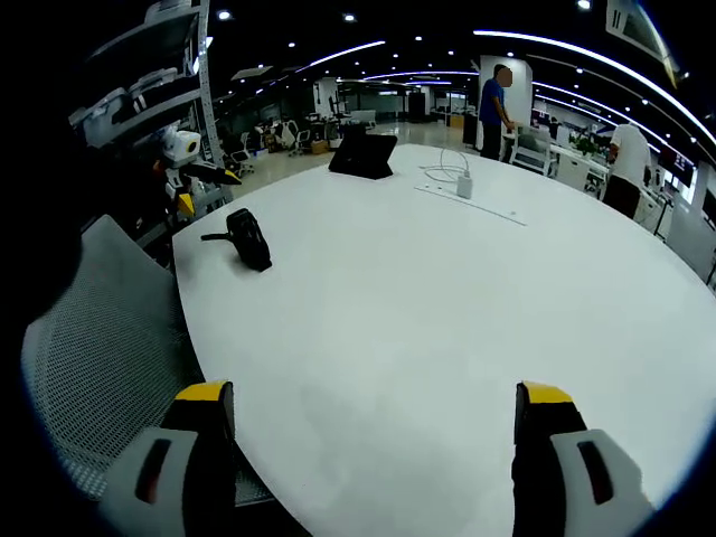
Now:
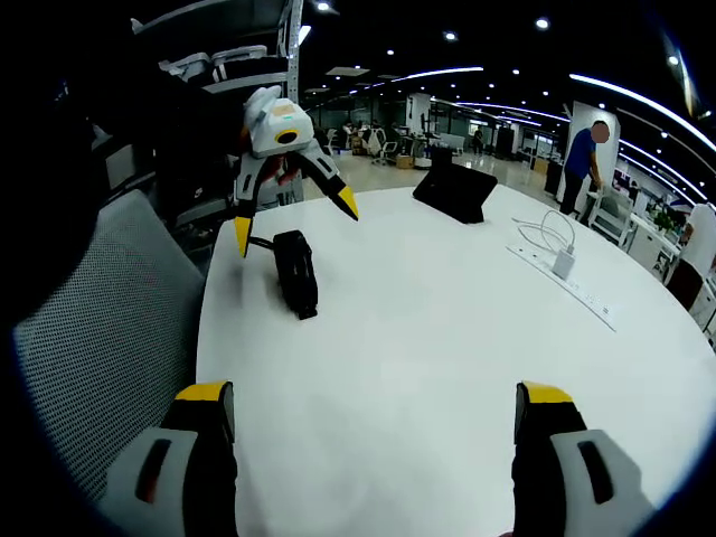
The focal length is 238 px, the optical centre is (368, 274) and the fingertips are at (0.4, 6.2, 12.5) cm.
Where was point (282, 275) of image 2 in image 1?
[239, 244]
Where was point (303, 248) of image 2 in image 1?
[251, 218]
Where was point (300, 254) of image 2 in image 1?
[250, 222]
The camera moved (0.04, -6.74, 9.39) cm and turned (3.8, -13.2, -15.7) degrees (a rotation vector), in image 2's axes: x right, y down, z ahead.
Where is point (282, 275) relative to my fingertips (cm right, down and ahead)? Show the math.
Same point in image 1: (239, 244)
Lens distortion: too large to triangulate
Estimated depth ≈ 27.7 cm
Right of the camera ≈ -10.4 cm
Down from the camera ≈ 0.1 cm
From the fingertips = (right, down, depth) - fingertips = (-10.4, 0.1, 27.7) - (0.4, 6.2, 12.5) = (-10.8, -6.1, 15.2) cm
Between the fingers? no
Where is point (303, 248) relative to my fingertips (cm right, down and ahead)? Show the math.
Same point in image 1: (251, 218)
Lens distortion: too large to triangulate
Estimated depth ≈ 27.6 cm
Right of the camera ≈ -7.7 cm
Down from the camera ≈ -3.1 cm
From the fingertips = (right, down, depth) - fingertips = (-7.7, -3.1, 27.6) - (0.4, 6.2, 12.5) = (-8.1, -9.3, 15.1) cm
Between the fingers? no
